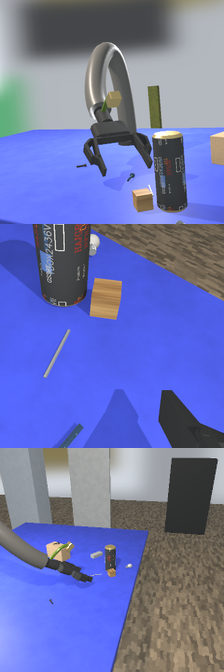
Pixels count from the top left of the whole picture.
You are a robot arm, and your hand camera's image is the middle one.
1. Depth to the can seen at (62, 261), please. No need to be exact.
around 21 cm
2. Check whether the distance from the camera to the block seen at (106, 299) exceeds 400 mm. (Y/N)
N
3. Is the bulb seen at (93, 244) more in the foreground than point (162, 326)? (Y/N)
N
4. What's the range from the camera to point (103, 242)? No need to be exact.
around 35 cm
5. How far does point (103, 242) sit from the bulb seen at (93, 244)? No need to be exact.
around 4 cm
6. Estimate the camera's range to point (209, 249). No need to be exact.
around 171 cm
